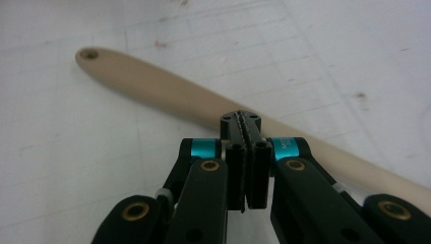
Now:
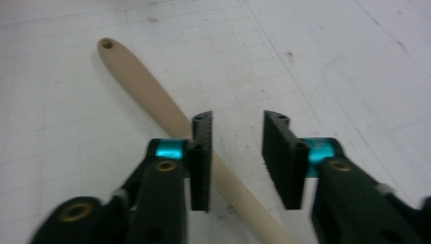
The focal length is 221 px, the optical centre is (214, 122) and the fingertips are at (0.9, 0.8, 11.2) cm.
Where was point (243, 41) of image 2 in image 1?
[289, 75]
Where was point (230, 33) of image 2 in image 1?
[269, 62]
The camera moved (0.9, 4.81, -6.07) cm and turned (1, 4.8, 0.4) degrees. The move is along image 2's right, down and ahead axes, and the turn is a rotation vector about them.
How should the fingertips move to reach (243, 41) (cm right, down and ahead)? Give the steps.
In image 1: (289, 75)
Lens distortion: small
With the camera's turn undone = (289, 75) rotated by (-1, -4.8, -0.4) degrees = (268, 80)
Disparity in y = 80 − 41 = 39 px
Pixels from centre = 80 − 122 = -42 px
Depth = (focal length × move down − pixels from centre × move ahead) ÷ disparity = (221 × 4.81 − (-42) × (-6.07)) ÷ 39 = (1063.01 − 254.94) ÷ 39 = 808.07 ÷ 39 = 20.7 cm
Right of the camera = (x − centre x) × depth ÷ focal length = (243 − 214) × 20.7 ÷ 221 = 2.7 cm
Down from the camera = (y − centre y) × depth ÷ focal length = (41 − 122) × 20.7 ÷ 221 = -7.6 cm
From the fingertips = (right, down, depth) − fingertips = (2.7, -7.6, 20.7) − (0.9, 0.8, 11.2) = (1.8, -8.4, 9.5) cm
Would closing now pinch that exact spot? no
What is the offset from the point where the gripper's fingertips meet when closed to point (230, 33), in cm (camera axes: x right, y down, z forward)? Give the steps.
In image 1: (269, 62)
Lens distortion: small
With the camera's turn undone = (269, 62) rotated by (-1, -4.8, -0.4) degrees = (249, 67)
Disparity in y = 67 − 33 = 34 px
Pixels from centre = 67 − 122 = -55 px
Depth = (focal length × move down − pixels from centre × move ahead) ÷ disparity = (221 × 4.81 − (-55) × (-6.07)) ÷ 34 = (1063.01 − 333.85) ÷ 34 = 729.16 ÷ 34 = 21.4 cm
Right of the camera = (x − centre x) × depth ÷ focal length = (230 − 214) × 21.4 ÷ 221 = 1.5 cm
Down from the camera = (y − centre y) × depth ÷ focal length = (33 − 122) × 21.4 ÷ 221 = -8.6 cm
From the fingertips = (right, down, depth) − fingertips = (1.5, -8.6, 21.4) − (0.9, 0.8, 11.2) = (0.6, -9.4, 10.2) cm
Would closing now pinch that exact spot? no
